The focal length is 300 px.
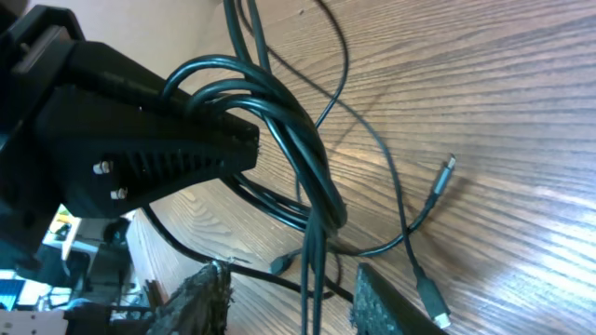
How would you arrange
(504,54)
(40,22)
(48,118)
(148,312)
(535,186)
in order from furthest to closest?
(148,312) → (504,54) → (535,186) → (40,22) → (48,118)

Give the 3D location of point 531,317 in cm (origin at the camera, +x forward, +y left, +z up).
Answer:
(17.0, -13.4, -8.7)

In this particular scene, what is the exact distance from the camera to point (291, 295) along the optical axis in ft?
1.053

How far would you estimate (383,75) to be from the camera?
1.037ft

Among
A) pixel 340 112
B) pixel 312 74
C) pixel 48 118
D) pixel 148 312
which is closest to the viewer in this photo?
pixel 48 118

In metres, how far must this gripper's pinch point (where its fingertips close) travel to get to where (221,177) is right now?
0.067

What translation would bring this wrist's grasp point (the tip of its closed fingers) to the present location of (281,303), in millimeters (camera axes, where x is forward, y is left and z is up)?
(233, 15, -116)

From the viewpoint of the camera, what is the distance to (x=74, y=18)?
0.139 m

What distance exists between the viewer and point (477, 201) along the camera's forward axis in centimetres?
21.0

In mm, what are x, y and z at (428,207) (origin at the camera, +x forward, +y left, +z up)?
(234, -104, -33)

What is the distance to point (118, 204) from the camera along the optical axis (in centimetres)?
13.5

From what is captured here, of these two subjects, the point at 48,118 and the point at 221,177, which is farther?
the point at 221,177

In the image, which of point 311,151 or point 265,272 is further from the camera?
point 265,272

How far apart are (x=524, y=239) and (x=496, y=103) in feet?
0.323

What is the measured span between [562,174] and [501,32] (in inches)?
4.83

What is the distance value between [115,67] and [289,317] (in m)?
0.284

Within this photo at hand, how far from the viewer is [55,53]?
0.380 ft

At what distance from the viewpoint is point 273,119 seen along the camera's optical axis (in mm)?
109

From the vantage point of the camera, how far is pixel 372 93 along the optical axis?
0.321 meters

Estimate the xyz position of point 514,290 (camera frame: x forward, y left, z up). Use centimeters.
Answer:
(18.0, -13.2, -7.5)

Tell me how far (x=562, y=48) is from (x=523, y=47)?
0.023 meters

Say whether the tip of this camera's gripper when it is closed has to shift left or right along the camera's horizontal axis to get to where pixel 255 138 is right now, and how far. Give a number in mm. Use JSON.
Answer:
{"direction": "left", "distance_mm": 18}

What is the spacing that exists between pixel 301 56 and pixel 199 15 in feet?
2.219

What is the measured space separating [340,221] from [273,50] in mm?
482

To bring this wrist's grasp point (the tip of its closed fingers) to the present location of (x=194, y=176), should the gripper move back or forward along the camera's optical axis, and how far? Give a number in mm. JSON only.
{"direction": "forward", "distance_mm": 45}

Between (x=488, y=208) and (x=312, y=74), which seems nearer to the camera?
(x=488, y=208)

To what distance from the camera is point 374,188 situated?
0.920ft
